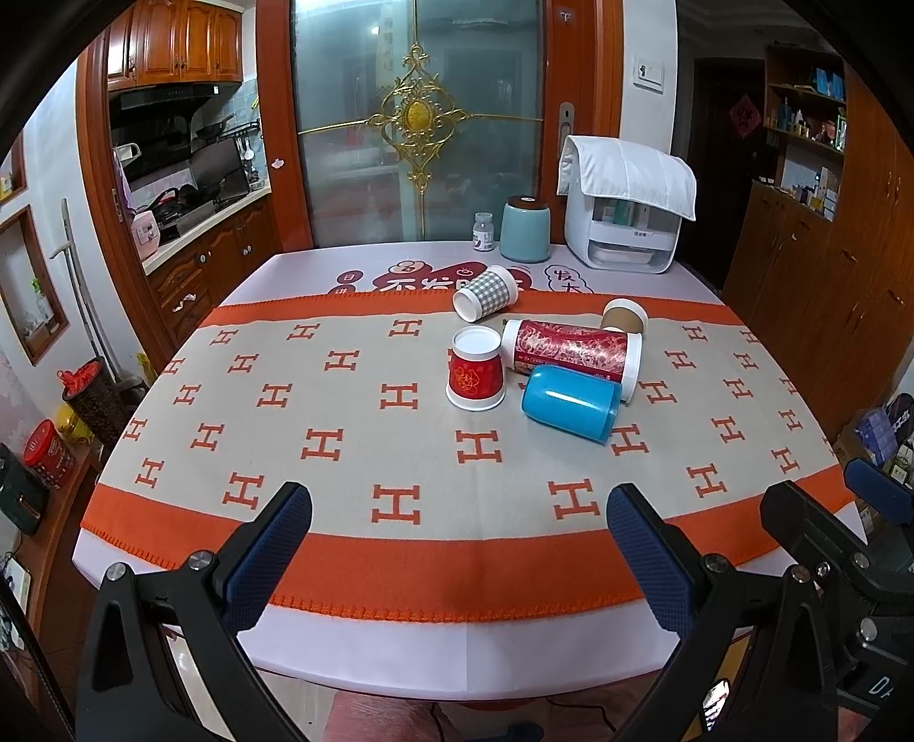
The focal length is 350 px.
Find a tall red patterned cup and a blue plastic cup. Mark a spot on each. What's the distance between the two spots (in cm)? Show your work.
Tall red patterned cup: at (477, 374), depth ≈ 38.2 cm
Blue plastic cup: at (569, 400), depth ≈ 35.2 cm
Difference in the image plane ≈ 9.8 cm
Depth difference = 38.2 − 35.2 = 3.0 cm
Distance = √(difference in the image plane² + depth difference²) = √(9.8² + 3.0²) = 10.2 cm
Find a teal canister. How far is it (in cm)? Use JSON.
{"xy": [525, 222], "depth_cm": 66.9}
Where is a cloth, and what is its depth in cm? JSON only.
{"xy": [617, 168], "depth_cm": 54.7}
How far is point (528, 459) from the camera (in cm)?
35.9
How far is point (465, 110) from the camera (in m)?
0.645
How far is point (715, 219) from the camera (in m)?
2.088
